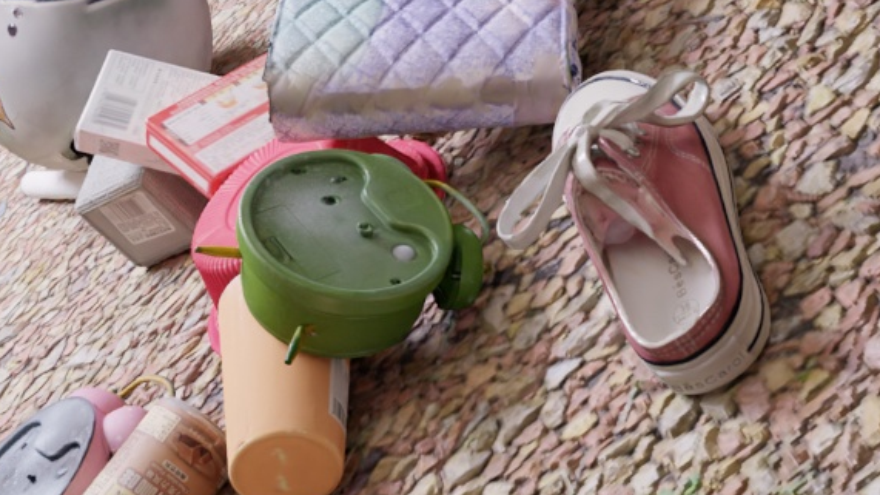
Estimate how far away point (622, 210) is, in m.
0.660
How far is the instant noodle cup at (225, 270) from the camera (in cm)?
91.5
